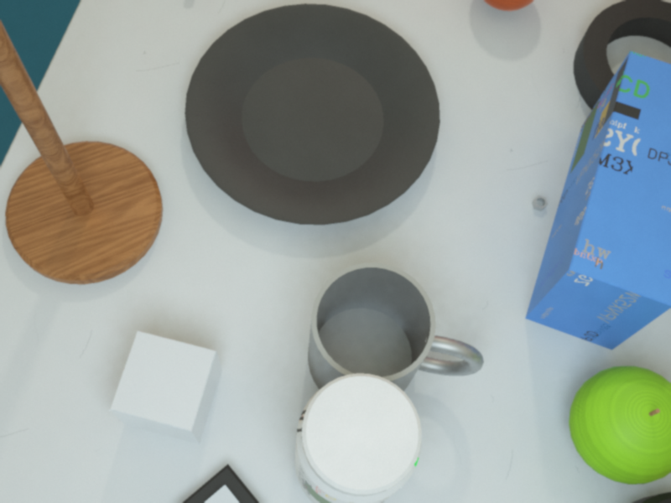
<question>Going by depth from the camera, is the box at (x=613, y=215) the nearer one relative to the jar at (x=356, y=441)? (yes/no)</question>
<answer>No.</answer>
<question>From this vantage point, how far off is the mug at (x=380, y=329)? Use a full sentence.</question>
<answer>The range from the camera to the mug at (x=380, y=329) is 22.4 in.</answer>
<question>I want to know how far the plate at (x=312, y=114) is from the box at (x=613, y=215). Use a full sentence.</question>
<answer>The box at (x=613, y=215) lies at a distance from the plate at (x=312, y=114) of about 9.3 in.</answer>
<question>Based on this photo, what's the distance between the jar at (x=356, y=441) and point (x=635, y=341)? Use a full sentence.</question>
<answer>The Euclidean distance from the jar at (x=356, y=441) to point (x=635, y=341) measures 9.9 in.</answer>
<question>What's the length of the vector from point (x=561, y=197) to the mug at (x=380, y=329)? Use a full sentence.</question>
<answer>As the crow flies, point (x=561, y=197) to the mug at (x=380, y=329) is 6.7 in.</answer>
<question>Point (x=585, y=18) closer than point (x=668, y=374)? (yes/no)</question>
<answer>No.</answer>
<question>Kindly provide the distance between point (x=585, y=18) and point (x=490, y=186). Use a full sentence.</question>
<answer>The vector from point (x=585, y=18) to point (x=490, y=186) has a length of 7.0 in.</answer>
